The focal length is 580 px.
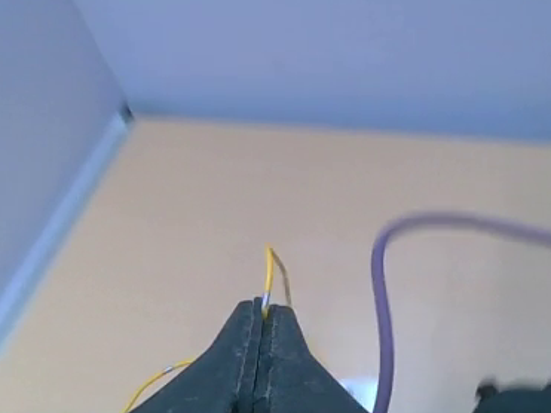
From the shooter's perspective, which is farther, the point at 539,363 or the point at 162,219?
the point at 162,219

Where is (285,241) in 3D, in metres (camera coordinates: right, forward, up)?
(0.013, 0.718, -0.044)

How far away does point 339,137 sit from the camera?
0.825 m

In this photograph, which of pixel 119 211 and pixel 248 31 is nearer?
pixel 248 31

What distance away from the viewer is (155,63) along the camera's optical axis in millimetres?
819

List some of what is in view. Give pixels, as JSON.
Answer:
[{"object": "single yellow wire", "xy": [269, 274]}]

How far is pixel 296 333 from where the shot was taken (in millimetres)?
117

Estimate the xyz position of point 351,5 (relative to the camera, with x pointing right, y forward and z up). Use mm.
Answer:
(85, 663, 223)

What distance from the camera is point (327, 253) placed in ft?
2.273

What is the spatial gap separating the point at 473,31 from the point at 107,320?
53.2 cm

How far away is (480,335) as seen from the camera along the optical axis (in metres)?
0.582

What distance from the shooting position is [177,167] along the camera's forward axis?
85.4cm

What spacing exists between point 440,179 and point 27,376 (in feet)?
1.808

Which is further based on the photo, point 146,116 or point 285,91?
point 146,116

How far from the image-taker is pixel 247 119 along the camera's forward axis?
2.785 ft

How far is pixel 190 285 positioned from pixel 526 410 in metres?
0.478

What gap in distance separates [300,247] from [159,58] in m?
0.329

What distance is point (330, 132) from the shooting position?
0.831m
